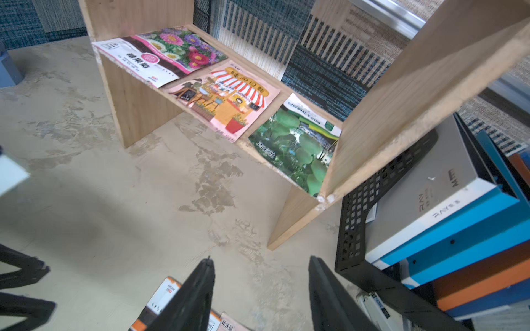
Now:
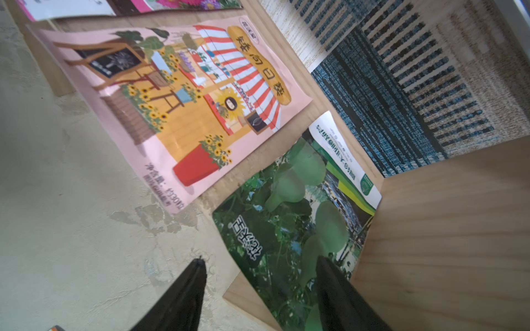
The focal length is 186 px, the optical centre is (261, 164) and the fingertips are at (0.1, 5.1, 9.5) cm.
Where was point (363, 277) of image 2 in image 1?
[335, 164]
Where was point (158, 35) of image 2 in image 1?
[198, 81]
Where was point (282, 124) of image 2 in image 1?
[267, 105]
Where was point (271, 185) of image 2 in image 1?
[271, 129]
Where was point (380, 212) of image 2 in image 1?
[341, 137]
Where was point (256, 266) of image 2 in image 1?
[274, 159]
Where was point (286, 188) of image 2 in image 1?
[279, 130]
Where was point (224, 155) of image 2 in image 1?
[244, 121]
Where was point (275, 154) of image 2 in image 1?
[268, 117]
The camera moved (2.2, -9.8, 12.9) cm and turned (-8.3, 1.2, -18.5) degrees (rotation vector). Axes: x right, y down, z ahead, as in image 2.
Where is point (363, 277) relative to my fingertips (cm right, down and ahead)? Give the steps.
Same point in image 1: (335, 164)
Lens distortion: small
Without the rotation = (335, 164) rotated by (8.3, -1.2, 18.5) degrees = (331, 160)
Shift in y = 160 - 277 = -117 px
Pixels from centre = 160 - 164 = -4 px
Depth = (focal length * move down - pixels from centre * move ahead) / shift = (186 * (-9.8) - (-4) * 12.9) / (-117) = (-1822.8 - (-51.6)) / (-117) = -1771.2 / (-117) = 15.1 cm
Right of the camera ~ 8.3 cm
Down from the camera ~ 8.6 cm
Offset = (right, down, depth) - fingertips = (8.3, 8.6, 15.1) - (0.1, 5.1, 9.5) = (8.2, 3.5, 5.6) cm
If I closed now, would that point be between the fingertips? no
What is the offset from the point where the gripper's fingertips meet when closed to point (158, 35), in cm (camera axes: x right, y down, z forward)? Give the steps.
Same point in image 1: (198, 81)
Lens distortion: small
Without the rotation = (198, 81) rotated by (8.3, -1.2, 18.5) degrees = (225, 27)
Shift in x = 225 - 158 = 67 px
Pixels from centre = 225 - 261 = -36 px
Depth = (focal length * move right - pixels from centre * move ahead) / shift = (186 * 2.2 - (-36) * 12.9) / 67 = (409.2 - (-464.4)) / 67 = 873.6 / 67 = 13.0 cm
Right of the camera ~ -7.2 cm
Down from the camera ~ -8.4 cm
Offset = (right, down, depth) - fingertips = (-7.2, -8.4, 13.0) - (0.1, 5.1, 9.5) = (-7.3, -13.5, 3.5) cm
If I closed now, would that point be between the fingertips? no
